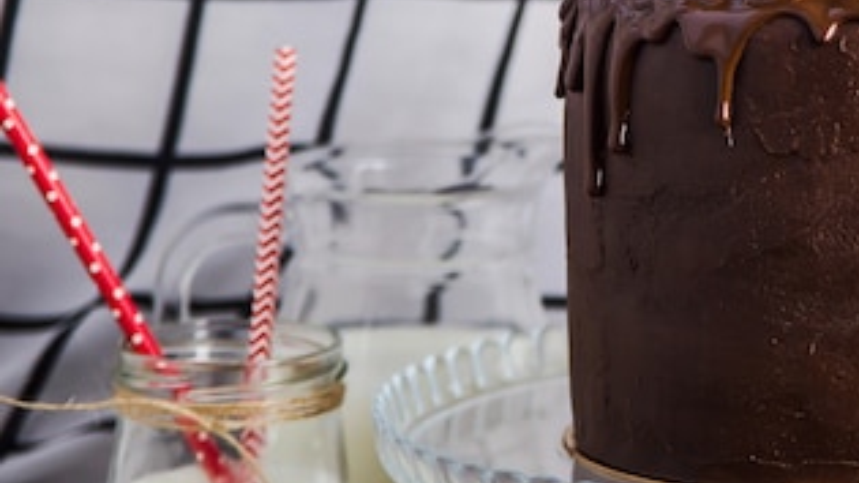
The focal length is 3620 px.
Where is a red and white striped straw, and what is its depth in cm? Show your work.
Position in the image: (271, 238)
Endpoints: (254, 457), (287, 47)
Span in pixels = sqrt((287 - 254)**2 + (457 - 47)**2) = 411 px
True span ~ 12.3 cm
Distance = focal length * true span / span in pixels = 3620 * 12.3 / 411 = 108.3 cm
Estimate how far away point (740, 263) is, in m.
1.00
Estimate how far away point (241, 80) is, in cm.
125.1
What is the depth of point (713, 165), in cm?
100.0
